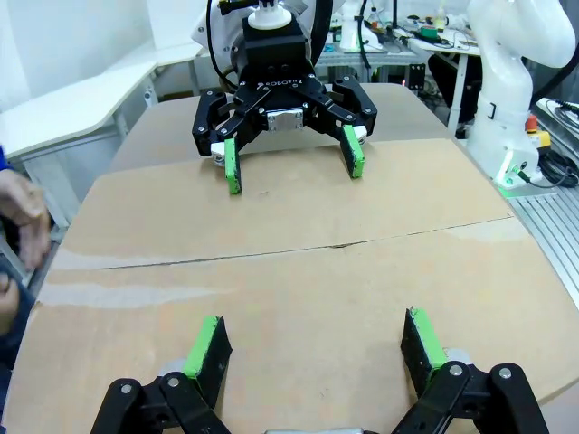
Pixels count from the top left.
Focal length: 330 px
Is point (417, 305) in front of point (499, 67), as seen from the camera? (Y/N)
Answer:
Y
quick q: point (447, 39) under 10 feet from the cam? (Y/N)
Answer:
Y
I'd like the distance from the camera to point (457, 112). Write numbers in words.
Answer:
Six feet
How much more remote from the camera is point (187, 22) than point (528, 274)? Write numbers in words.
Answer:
Four feet
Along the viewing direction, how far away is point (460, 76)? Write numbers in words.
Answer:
Five feet
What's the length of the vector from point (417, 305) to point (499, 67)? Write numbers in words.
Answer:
Two feet
